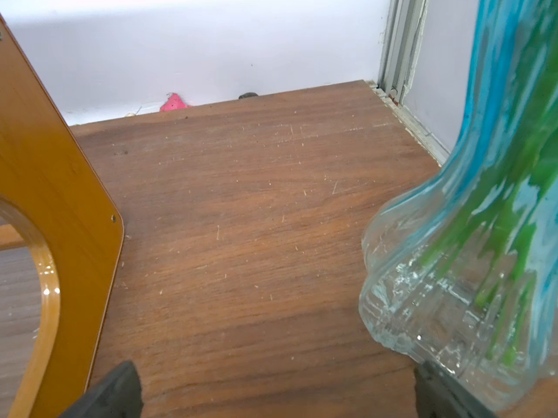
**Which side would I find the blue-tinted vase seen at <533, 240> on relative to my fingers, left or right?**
right

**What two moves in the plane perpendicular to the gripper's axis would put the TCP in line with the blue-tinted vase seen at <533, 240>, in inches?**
right 4.0 in and up 1.1 in

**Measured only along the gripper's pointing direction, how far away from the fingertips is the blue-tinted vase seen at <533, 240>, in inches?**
1.5 in

